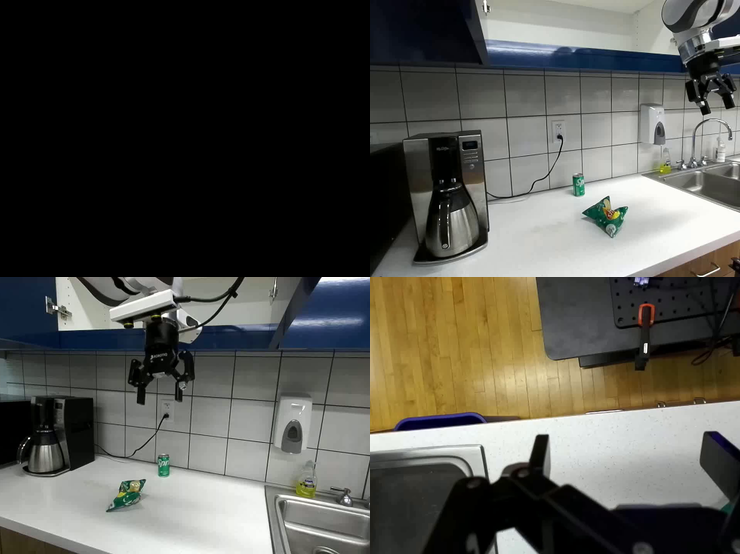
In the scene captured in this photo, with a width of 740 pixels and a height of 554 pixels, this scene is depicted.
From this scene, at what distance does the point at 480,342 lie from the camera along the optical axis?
153.6 centimetres

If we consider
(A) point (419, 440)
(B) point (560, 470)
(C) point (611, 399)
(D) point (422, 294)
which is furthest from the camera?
(D) point (422, 294)

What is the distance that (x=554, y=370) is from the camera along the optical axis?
4.805 feet

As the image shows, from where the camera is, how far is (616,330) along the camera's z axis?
1.794 feet

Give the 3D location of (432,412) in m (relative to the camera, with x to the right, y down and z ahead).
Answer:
(-0.684, -0.019, 1.627)

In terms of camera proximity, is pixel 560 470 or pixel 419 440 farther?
pixel 419 440

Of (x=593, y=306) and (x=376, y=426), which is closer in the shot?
(x=593, y=306)

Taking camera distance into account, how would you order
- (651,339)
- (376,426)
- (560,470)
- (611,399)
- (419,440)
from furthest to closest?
(376,426)
(611,399)
(419,440)
(560,470)
(651,339)

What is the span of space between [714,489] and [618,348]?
1.090ft

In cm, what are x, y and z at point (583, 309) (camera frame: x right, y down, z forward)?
(5.7, -21.3, 55.7)

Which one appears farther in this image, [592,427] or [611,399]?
[611,399]

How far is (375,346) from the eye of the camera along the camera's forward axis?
65.73 inches

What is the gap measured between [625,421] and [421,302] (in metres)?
1.49

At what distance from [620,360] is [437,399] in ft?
3.36

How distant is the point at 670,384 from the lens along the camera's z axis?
1360 mm

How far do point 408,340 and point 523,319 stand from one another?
67.5cm

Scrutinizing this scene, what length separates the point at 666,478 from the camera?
21.43 inches

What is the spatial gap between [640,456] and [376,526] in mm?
705

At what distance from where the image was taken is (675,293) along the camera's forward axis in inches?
20.15

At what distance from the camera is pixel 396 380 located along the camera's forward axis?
1660mm

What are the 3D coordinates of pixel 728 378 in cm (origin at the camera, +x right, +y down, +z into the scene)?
(84.1, -18.0, 131.1)

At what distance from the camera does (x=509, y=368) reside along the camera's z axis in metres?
1.51
